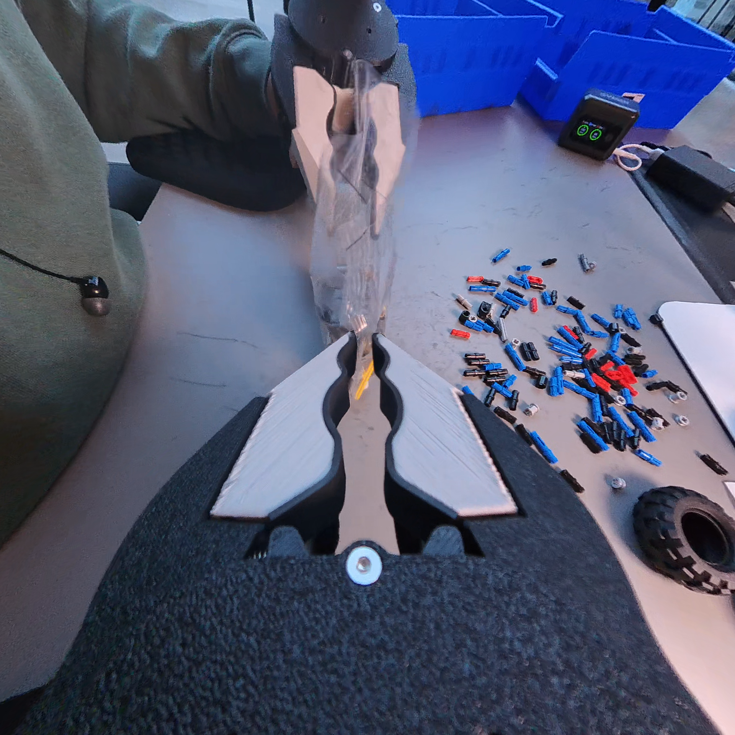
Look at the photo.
point column 533, row 463 distance from viewpoint: 74 mm.
point column 675, row 315 behind point column 430, row 461 (depth): 224 mm.
point column 0, row 577 depth estimate: 148 mm.
point column 658, row 165 camera distance: 434 mm.
